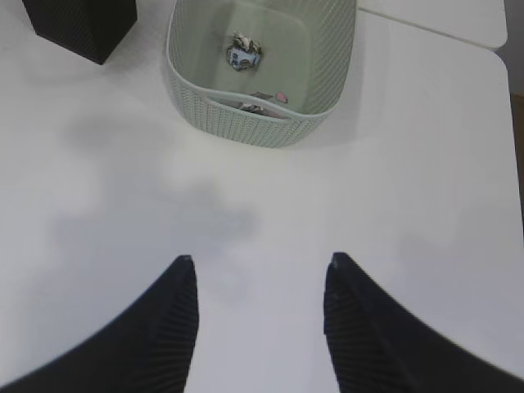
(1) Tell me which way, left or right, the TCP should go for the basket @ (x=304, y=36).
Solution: right
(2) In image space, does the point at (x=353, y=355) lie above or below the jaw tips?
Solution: below
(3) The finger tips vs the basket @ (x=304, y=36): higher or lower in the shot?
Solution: lower
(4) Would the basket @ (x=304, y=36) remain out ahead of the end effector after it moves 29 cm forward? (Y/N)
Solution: Y
